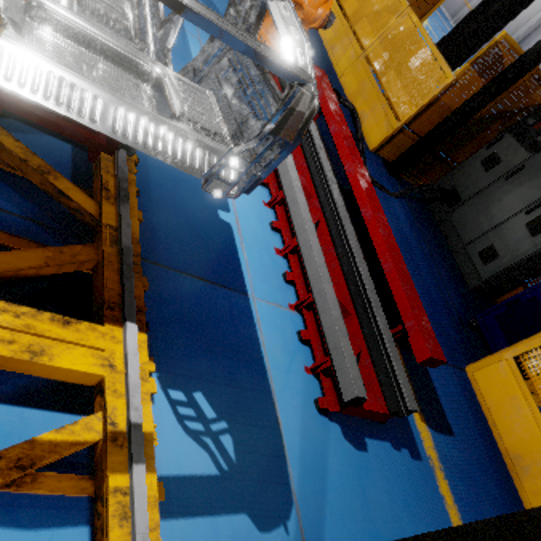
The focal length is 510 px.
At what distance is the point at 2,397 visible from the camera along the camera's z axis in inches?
95.1

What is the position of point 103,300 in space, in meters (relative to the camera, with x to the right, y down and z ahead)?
(-1.03, 0.19, 3.00)

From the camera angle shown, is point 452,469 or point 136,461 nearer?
point 136,461

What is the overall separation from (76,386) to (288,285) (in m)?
2.60

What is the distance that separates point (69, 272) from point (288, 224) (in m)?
2.67

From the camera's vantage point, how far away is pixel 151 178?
174 inches

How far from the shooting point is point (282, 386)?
4064mm

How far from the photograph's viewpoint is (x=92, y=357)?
269cm

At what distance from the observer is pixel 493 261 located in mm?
8344

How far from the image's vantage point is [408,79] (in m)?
8.94

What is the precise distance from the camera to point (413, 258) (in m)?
7.62

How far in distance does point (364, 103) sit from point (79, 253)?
7442 mm

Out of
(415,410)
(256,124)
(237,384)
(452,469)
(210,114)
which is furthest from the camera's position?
(452,469)

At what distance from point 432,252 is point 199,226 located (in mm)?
4850

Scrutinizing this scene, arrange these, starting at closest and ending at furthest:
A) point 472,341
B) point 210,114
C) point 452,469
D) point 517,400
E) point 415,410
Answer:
1. point 210,114
2. point 415,410
3. point 452,469
4. point 517,400
5. point 472,341

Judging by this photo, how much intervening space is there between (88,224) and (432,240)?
635cm

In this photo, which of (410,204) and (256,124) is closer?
(256,124)

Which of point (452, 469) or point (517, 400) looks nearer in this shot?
point (452, 469)

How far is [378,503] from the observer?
13.4 feet

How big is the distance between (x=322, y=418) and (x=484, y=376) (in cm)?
312

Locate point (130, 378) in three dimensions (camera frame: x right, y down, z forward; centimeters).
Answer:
(-79, 61, 275)

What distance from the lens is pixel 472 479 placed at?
5.31 metres

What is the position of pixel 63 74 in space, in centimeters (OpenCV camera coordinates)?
(-99, -92, 240)
